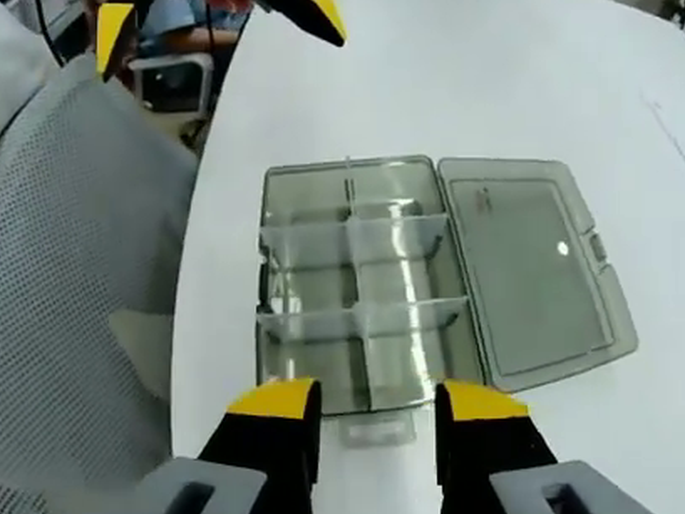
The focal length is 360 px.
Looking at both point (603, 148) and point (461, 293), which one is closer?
point (461, 293)

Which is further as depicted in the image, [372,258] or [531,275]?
[372,258]

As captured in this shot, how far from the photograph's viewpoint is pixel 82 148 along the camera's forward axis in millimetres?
201

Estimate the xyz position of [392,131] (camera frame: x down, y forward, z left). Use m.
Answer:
(-0.114, 0.307, -0.045)

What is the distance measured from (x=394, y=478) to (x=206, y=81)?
939 mm

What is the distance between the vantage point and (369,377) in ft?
0.69

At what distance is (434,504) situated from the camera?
0.17 meters

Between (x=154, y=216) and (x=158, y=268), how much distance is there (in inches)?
1.69

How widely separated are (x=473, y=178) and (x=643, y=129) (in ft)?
0.98

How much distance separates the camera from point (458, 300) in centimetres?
17.8

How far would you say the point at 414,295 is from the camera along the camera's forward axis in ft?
0.76

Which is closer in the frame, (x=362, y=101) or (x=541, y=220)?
(x=541, y=220)

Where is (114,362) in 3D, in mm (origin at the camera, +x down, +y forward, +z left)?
(77, 205, 161)

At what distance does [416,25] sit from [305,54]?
0.17m

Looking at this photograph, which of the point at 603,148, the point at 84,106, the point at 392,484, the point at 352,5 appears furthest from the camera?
the point at 352,5

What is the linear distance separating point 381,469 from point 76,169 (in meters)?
0.28

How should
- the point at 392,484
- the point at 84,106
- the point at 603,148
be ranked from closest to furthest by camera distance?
the point at 392,484, the point at 84,106, the point at 603,148

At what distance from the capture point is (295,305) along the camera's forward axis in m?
0.23

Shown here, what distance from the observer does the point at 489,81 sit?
34.1cm

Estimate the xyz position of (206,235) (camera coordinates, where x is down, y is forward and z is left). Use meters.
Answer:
(-0.016, 0.267, 0.108)

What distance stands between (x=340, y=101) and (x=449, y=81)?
0.409ft

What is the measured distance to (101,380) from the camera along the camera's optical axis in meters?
0.19

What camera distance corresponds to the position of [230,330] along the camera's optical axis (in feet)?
0.76
